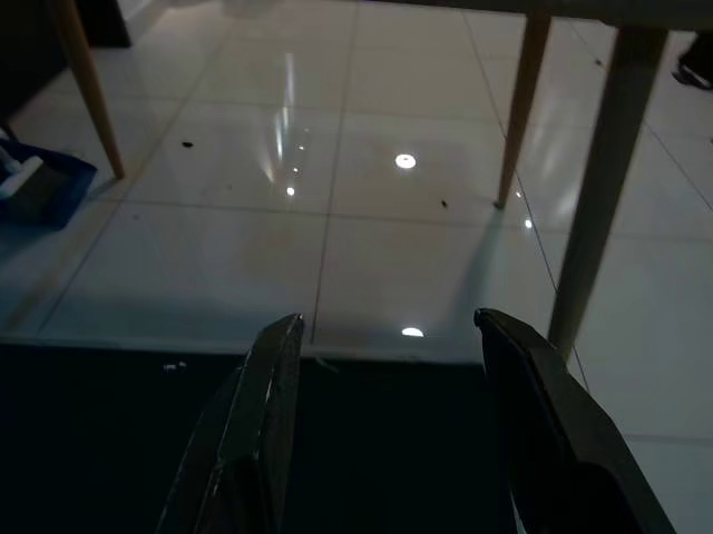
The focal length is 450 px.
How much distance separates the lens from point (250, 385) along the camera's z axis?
8.2cm

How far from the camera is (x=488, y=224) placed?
1.174 m

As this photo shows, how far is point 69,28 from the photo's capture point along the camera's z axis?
0.899 meters

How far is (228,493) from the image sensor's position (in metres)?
0.066

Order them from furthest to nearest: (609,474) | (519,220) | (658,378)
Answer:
(519,220) > (658,378) > (609,474)

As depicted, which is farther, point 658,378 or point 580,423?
point 658,378

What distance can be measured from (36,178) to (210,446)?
131.8 cm

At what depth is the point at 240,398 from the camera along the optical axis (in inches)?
3.10

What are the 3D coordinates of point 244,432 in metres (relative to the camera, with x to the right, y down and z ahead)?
(-0.018, 0.027, 0.072)

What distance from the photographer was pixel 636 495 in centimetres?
6.2

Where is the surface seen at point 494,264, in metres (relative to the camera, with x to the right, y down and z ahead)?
(0.322, 0.007, 1.080)

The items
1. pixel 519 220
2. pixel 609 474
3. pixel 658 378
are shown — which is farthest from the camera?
pixel 519 220

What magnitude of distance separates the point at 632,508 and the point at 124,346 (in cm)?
99.2

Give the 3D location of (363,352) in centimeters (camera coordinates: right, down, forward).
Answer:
(1.2, 18.1, 90.8)

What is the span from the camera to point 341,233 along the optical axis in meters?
1.139

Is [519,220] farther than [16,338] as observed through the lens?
Yes

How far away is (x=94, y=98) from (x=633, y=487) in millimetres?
1214

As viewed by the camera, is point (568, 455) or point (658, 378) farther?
point (658, 378)

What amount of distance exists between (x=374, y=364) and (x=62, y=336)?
2.073 feet

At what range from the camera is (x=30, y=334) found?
923mm

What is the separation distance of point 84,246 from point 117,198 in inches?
6.96

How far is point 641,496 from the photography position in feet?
0.205

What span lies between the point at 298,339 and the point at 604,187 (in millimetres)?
528
